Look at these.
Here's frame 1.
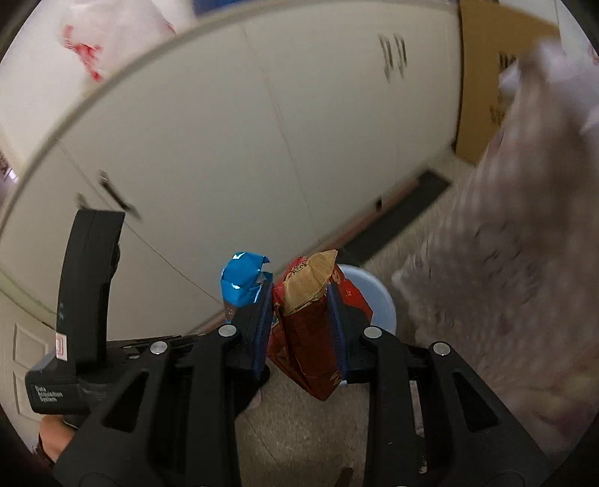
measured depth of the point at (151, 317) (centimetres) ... 53.0
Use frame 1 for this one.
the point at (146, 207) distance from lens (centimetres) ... 37.2
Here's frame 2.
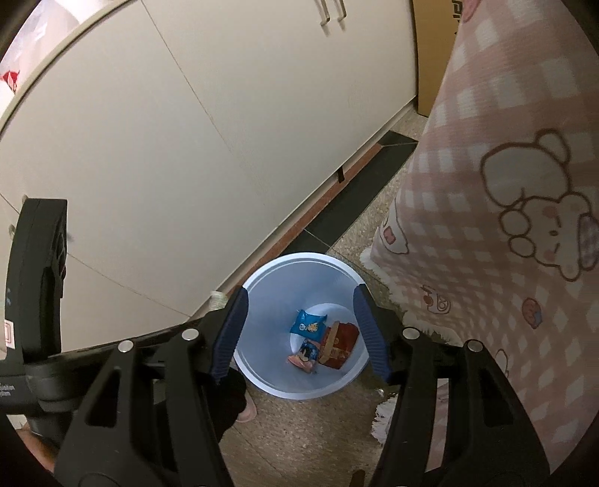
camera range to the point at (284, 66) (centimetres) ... 39.7
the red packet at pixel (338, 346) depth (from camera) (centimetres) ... 47.9
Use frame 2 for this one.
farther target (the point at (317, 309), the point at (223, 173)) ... point at (317, 309)
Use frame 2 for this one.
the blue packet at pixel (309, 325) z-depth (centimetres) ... 54.2
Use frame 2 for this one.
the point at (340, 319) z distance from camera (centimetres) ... 53.4
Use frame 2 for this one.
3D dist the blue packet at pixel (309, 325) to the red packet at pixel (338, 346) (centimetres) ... 9.6
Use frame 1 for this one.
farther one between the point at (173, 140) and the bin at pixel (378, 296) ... bin at pixel (378, 296)
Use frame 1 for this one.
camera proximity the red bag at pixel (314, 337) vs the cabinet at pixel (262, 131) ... red bag
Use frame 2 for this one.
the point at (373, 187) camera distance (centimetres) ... 75.2
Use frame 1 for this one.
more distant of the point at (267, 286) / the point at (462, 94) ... point at (462, 94)
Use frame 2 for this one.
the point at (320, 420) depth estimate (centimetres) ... 43.0
